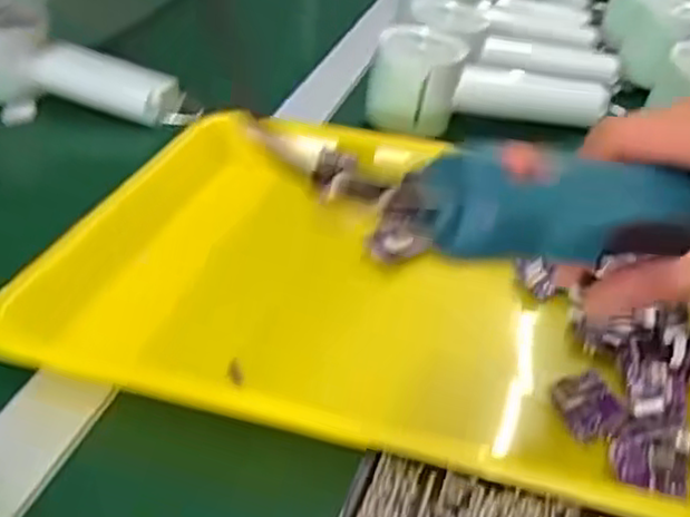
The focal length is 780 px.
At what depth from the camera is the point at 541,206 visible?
0.234 meters

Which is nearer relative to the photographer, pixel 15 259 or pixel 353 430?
pixel 353 430

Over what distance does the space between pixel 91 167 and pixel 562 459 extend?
447mm

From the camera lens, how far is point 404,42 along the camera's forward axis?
21.44 inches

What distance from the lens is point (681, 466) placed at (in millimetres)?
308

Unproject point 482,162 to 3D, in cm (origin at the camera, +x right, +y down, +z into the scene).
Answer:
(4.1, -2.9, 23.4)

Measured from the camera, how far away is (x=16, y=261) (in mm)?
670

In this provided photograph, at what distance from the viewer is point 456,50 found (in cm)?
54.4

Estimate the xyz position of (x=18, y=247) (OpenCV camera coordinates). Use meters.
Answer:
(-0.273, -0.009, 0.668)

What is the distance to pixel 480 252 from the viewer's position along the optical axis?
0.232 m

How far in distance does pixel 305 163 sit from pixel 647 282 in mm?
272

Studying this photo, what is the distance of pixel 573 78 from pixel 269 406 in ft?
1.281

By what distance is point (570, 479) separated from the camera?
0.288 meters

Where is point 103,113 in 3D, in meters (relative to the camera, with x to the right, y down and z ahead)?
(-0.187, -0.112, 0.613)

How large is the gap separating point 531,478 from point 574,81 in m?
0.377

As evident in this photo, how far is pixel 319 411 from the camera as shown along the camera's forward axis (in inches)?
12.27

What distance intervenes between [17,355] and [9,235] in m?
0.359

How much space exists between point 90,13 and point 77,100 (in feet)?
2.736

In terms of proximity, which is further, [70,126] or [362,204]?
[70,126]

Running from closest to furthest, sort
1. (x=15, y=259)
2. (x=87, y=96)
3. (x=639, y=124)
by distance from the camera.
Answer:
1. (x=639, y=124)
2. (x=87, y=96)
3. (x=15, y=259)

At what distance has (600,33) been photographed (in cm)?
68.2

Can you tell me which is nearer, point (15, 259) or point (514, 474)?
point (514, 474)

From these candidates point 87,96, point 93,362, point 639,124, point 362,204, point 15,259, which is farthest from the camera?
point 15,259
